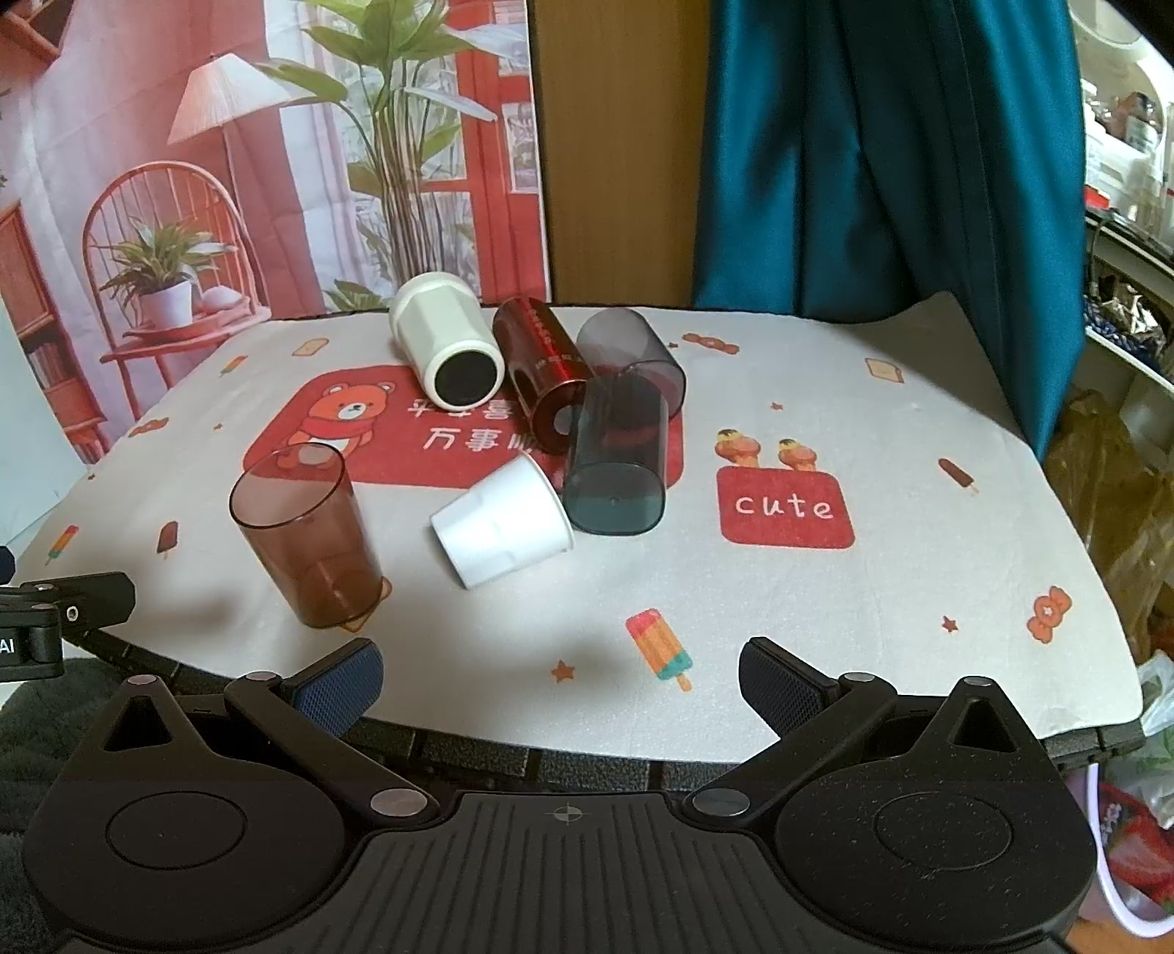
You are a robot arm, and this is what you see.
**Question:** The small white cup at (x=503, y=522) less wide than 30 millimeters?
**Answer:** no

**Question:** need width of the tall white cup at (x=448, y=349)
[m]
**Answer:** I'd say 0.075 meters.

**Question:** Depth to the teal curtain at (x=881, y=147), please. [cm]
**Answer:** Roughly 35.7 centimeters from the viewpoint.

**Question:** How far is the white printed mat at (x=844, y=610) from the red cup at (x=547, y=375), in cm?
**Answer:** 25.5 centimeters or so.

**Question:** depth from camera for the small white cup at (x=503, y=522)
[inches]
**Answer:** The camera is 11.5 inches from the small white cup at (x=503, y=522).

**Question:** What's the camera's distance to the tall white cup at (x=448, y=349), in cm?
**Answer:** It's about 41.1 centimeters away.

